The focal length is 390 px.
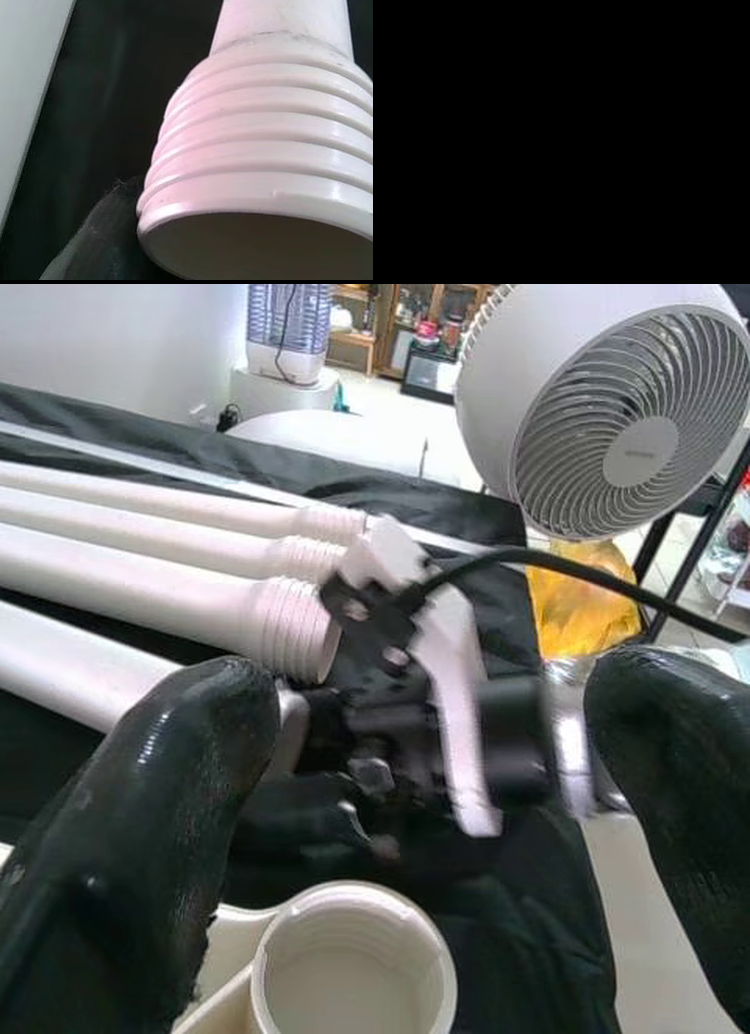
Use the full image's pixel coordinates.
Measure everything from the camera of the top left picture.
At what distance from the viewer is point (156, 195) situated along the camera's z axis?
2.61 inches

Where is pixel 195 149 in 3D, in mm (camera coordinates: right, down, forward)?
(2, 2, 63)

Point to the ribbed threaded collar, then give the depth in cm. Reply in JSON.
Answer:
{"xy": [277, 187], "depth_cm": 5.3}

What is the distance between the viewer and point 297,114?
0.060 m

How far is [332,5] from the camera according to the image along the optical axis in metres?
0.085

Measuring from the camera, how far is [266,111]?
0.062 meters

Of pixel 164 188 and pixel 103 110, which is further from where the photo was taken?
pixel 103 110

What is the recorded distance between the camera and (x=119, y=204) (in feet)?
0.242

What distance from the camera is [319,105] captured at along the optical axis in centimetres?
6.1

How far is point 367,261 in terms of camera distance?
0.210ft

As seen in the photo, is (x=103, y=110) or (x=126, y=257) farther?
(x=103, y=110)

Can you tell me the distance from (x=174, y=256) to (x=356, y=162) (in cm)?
3.7

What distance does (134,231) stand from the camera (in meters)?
0.070

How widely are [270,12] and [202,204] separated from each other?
0.046 meters

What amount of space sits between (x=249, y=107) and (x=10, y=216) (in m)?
0.071

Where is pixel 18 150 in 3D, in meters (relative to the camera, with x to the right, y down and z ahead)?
(-0.045, 0.003, 0.110)
